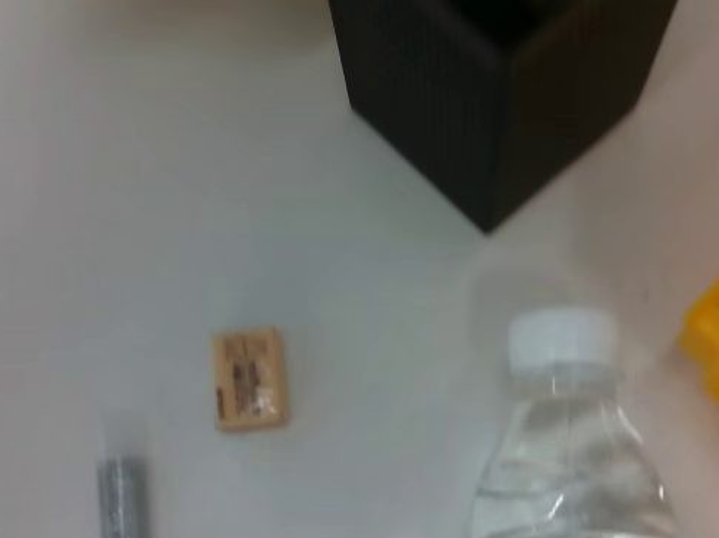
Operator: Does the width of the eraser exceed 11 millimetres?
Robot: yes
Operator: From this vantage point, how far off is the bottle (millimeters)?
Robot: 223 millimetres
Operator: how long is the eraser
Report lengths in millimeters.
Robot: 32 millimetres
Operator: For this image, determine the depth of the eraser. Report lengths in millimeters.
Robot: 283 millimetres
